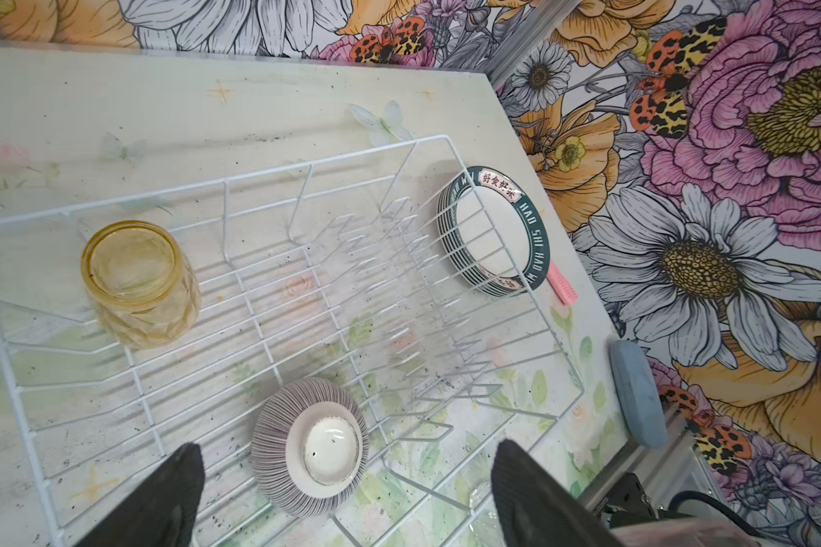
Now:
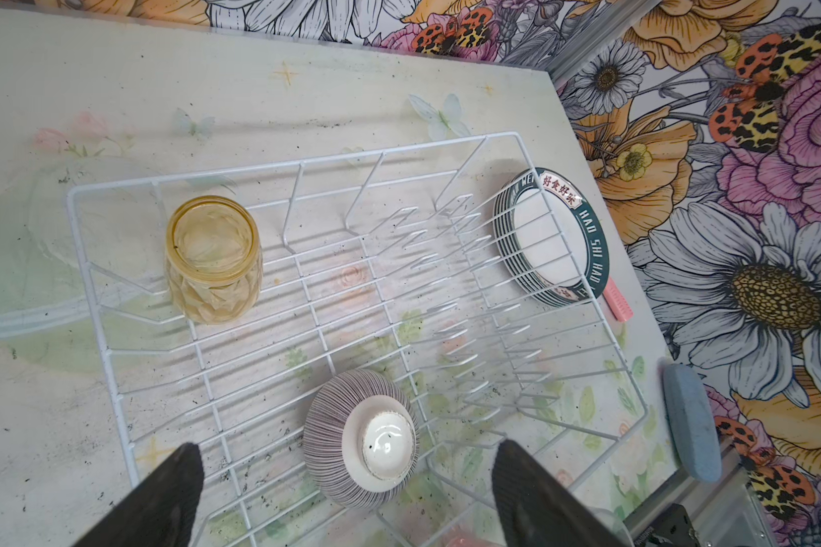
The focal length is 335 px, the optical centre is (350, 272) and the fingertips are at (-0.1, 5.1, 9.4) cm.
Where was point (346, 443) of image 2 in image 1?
[289, 453]
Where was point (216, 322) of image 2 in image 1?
[155, 345]
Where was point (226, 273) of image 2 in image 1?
[147, 297]
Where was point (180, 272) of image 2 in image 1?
[99, 300]
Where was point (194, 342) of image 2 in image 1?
[131, 368]
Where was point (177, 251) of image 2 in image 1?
[93, 280]
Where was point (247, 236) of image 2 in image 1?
[170, 258]
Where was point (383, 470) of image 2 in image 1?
[326, 476]
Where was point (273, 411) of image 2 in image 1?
[220, 429]
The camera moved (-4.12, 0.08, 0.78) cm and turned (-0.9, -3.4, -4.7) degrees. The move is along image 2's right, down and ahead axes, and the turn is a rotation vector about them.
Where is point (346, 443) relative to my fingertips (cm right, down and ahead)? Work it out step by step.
Match in image 1: (289, 453)
Lens distortion: small
Corrected for the turn = (289, 453) rotated by (0.9, 3.4, 4.7) degrees = (296, 440)
Parallax in x = 296 - 346 = -50 px
Pixels from centre = 296 - 350 = -54 px
Depth = (focal length * move right - pixels from centre * move ahead) / parallax = (335 * (-4.12) - (-54) * 0.78) / (-50) = (-1380.2 - (-42.12)) / (-50) = -1338.08 / (-50) = 26.8 cm
Right of the camera ~ -0.3 cm
Down from the camera ~ 12.8 cm
From the fingertips = (right, down, depth) - fingertips = (-0.3, 12.8, 26.8) - (-0.1, 5.1, 9.4) = (-0.2, 7.7, 17.4) cm
Between the fingers? no
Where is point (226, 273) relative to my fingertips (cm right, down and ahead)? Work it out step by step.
Match in image 1: (147, 297)
Lens distortion: small
Corrected for the turn = (147, 297) rotated by (0.9, 3.4, 4.7) degrees = (172, 276)
Parallax in x = 172 - 226 = -54 px
Pixels from centre = 172 - 350 = -178 px
Depth = (focal length * move right - pixels from centre * move ahead) / parallax = (335 * (-4.12) - (-178) * 0.78) / (-54) = (-1380.2 - (-138.84)) / (-54) = -1241.36 / (-54) = 23.0 cm
Right of the camera = (x - centre x) * depth / focal length = (226 - 350) * 23.0 / 335 = -8.5 cm
Down from the camera = (y - centre y) * depth / focal length = (273 - 272) * 23.0 / 335 = 0.1 cm
From the fingertips = (right, down, depth) - fingertips = (-8.5, 0.1, 23.0) - (-0.1, 5.1, 9.4) = (-8.4, -5.0, 13.6) cm
Between the fingers? no
